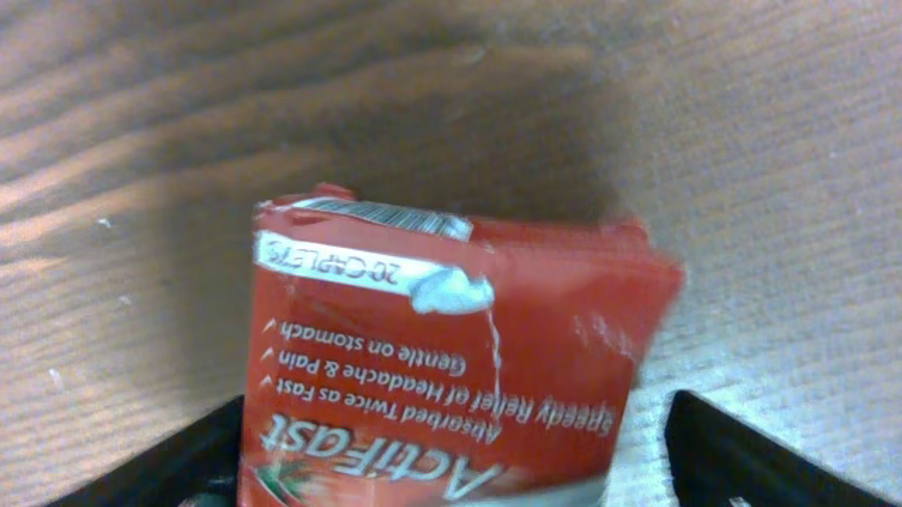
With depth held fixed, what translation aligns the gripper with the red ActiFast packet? right 0.0 cm / up 2.9 cm
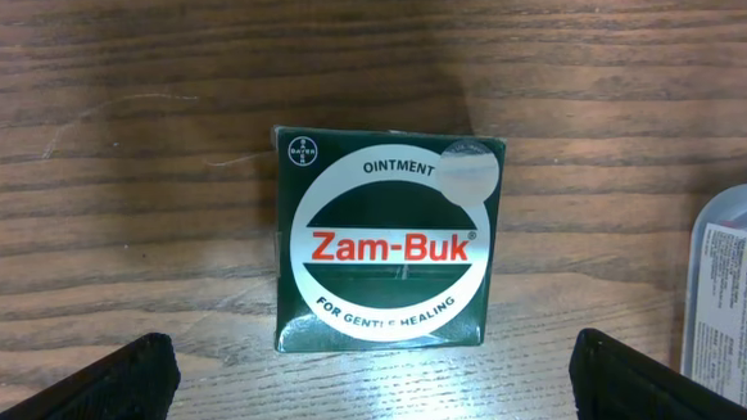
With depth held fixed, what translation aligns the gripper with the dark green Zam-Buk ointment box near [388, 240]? right 0.7 cm / up 1.4 cm
